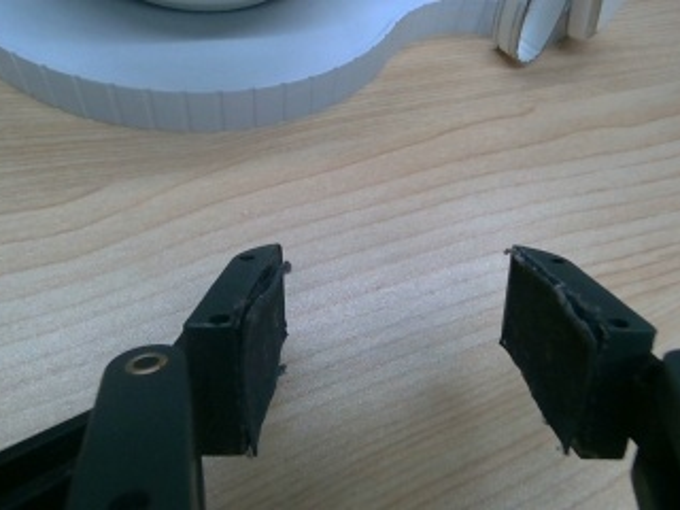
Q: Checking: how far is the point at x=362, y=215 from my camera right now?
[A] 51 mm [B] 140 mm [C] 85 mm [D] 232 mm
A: [B]
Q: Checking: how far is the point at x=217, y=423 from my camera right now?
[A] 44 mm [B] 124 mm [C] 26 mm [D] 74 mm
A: [D]
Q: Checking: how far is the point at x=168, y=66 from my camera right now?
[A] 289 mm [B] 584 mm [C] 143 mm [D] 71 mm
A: [C]
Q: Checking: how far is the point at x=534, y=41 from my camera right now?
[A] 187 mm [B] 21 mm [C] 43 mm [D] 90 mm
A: [A]
